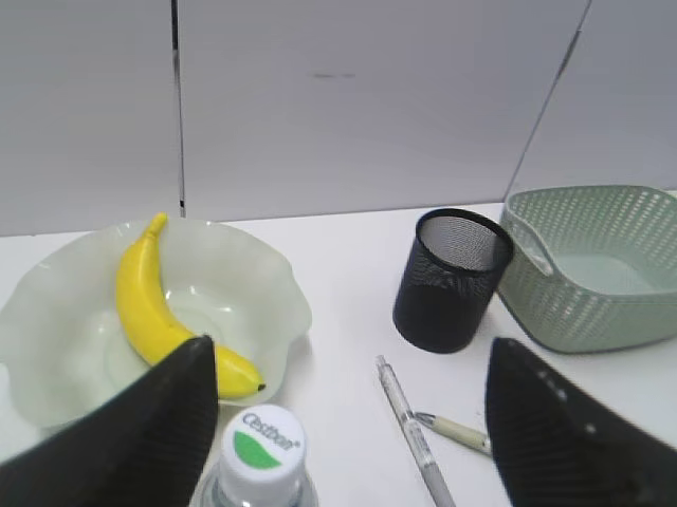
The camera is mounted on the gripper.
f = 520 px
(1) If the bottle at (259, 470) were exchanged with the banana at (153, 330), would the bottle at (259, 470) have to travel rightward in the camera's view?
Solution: No
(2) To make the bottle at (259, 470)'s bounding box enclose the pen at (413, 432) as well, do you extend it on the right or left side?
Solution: Right
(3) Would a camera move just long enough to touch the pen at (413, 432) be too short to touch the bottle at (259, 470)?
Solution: No
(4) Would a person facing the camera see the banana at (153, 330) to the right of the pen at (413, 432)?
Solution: Yes
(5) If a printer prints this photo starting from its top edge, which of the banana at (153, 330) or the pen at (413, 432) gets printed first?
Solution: The banana
